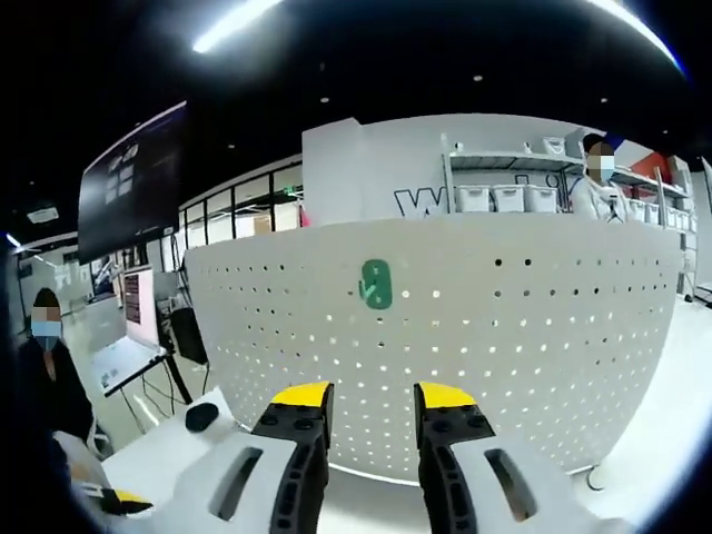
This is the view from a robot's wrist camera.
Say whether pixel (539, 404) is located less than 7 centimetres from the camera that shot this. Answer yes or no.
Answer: no
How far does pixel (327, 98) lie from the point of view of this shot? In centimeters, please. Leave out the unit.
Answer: 208.5
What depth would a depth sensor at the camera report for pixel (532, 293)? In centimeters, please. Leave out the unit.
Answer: 16.0
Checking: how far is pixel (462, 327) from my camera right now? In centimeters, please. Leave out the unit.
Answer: 18.6
